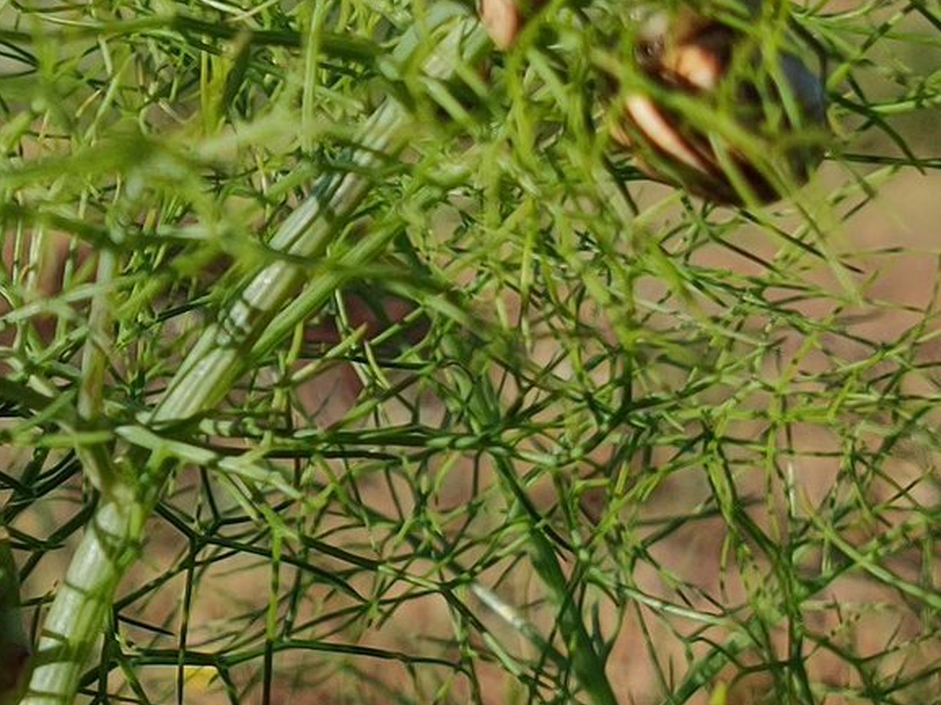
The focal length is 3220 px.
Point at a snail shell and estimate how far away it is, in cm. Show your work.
Location: (720, 101)
Edges: (674, 5), (772, 201)
Span in pixels = sqrt((772 - 674)^2 + (201 - 5)^2) = 219 px
True span: about 1.9 cm
Depth = focal length * true span / span in pixels = 3220 * 1.9 / 219 = 27.9 cm
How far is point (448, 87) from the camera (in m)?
0.305
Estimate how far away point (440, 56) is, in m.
0.307
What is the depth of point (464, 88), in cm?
30.6
